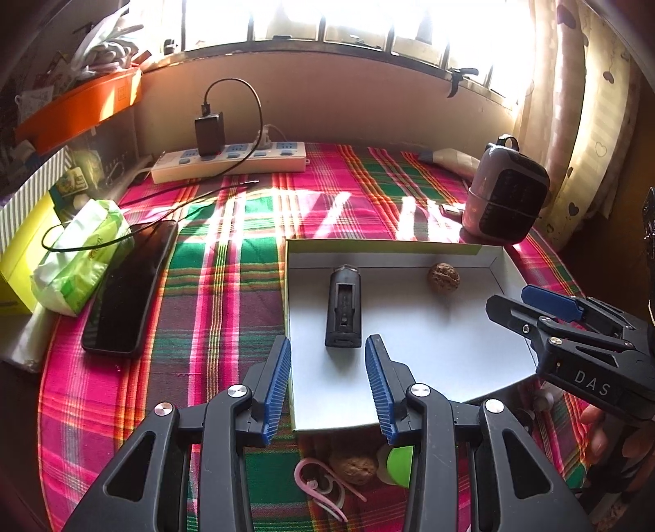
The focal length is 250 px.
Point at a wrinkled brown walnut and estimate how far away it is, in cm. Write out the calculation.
Position in the image: (443, 277)
Endpoints: (438, 263), (448, 292)
Size in the image = √((448 − 438)² + (292 − 263)²) = 31 px
Physical size ≈ 2.7 cm
Depth = focal length × physical size / size in the image = 250 × 2.7 / 31 = 21.8 cm
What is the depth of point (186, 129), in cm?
39.3
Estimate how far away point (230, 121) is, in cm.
40.7
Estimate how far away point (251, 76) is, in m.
0.352
